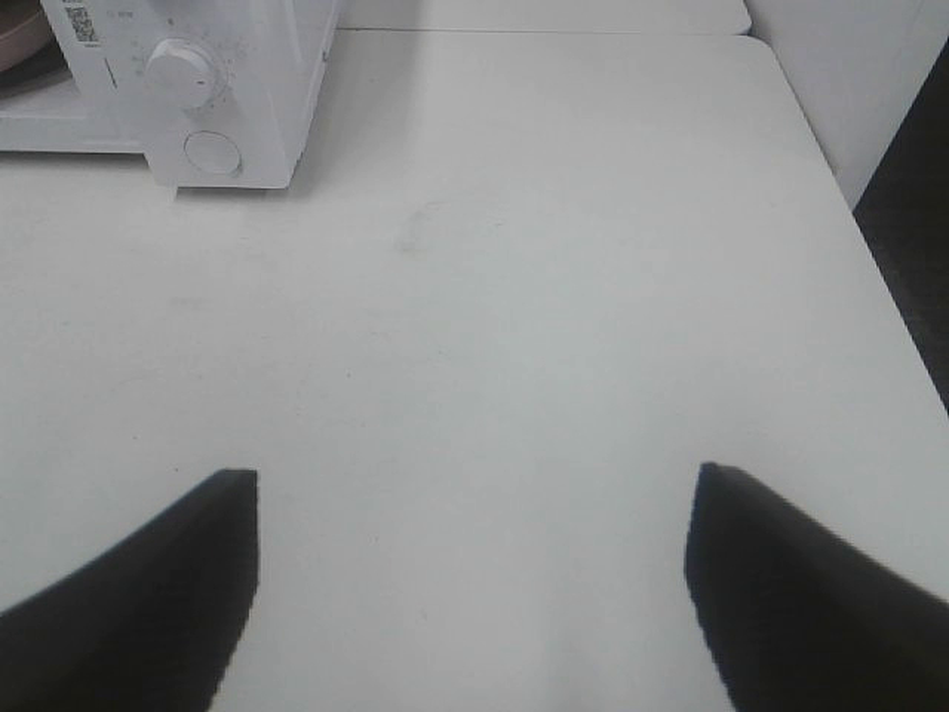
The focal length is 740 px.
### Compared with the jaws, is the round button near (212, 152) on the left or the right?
left

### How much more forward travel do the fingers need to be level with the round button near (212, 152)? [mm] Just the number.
400

